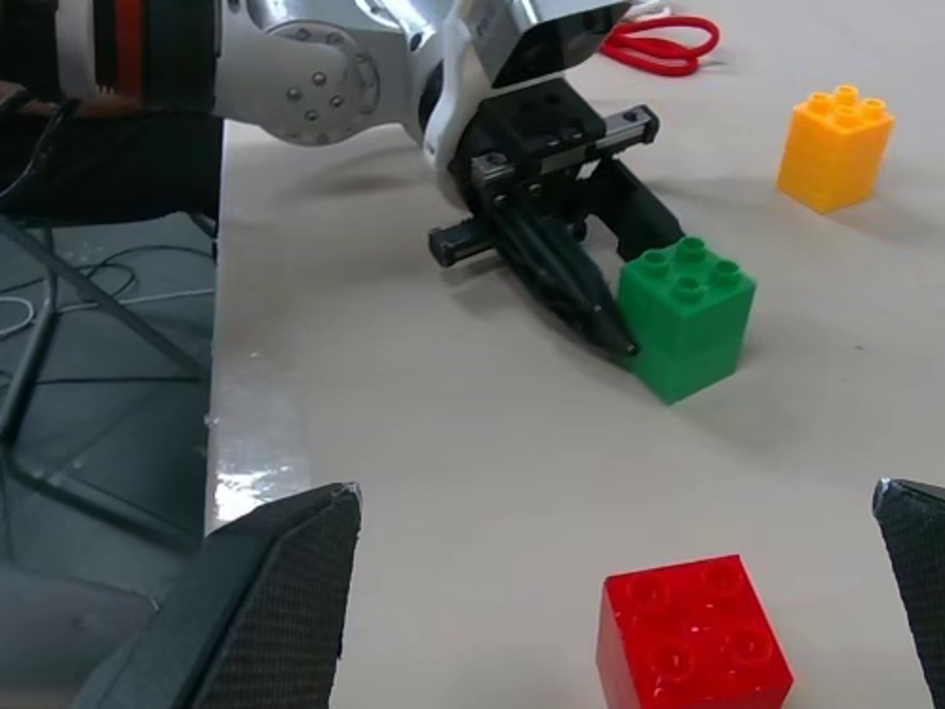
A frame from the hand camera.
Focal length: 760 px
**A point one quarter of the way from the green cube at (685,297) toward the yellow cube at (837,130) lies on which side of the green cube at (685,297), left or right?
1: right
2: left**
1: right

**Horizontally speaking, is the yellow cube at (837,130) between the red cube at (694,671) and the right edge of the image?
1: yes
2: no**
1: yes

**To get the red cube at (694,671) sharp after focusing on the yellow cube at (837,130), would the focus have to move closer in?
1: no
2: yes**
2: yes

**For an observer way out past the red cube at (694,671) and the green cube at (685,297), facing the camera, which would be the foreground object, the red cube at (694,671) or the green cube at (685,297)?
1: the red cube
2: the green cube**
2: the green cube

